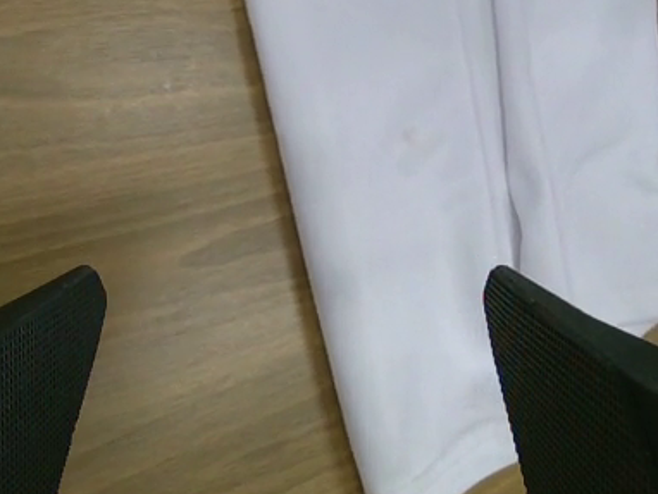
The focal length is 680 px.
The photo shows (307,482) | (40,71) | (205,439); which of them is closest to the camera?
(40,71)

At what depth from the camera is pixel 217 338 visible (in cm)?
22.6

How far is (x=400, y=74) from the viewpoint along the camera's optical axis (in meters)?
0.259

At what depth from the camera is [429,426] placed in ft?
0.859

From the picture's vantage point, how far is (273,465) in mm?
241

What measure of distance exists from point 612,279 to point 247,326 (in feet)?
0.647

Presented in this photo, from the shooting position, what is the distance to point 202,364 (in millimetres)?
224

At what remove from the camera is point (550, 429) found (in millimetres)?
112

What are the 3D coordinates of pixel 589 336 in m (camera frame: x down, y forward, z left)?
(0.013, 0.103, -0.039)

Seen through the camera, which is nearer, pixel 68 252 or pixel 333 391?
pixel 68 252

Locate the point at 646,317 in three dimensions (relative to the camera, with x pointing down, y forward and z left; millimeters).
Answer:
(34, 337, -157)

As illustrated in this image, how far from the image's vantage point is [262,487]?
0.785 ft

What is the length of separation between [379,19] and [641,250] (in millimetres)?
192

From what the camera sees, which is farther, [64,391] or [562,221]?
[562,221]

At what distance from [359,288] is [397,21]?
0.103m

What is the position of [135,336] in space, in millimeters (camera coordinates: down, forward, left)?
(28, 211, 60)

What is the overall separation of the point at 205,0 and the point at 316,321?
0.385 feet

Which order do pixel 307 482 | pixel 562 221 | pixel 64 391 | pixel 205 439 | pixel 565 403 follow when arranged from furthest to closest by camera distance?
pixel 562 221 > pixel 307 482 > pixel 205 439 > pixel 64 391 > pixel 565 403

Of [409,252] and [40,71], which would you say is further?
[409,252]

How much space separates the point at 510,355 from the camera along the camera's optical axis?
0.439ft

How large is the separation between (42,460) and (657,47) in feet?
1.157

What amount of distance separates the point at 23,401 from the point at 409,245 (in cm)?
17.2

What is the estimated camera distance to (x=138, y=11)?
0.203 meters
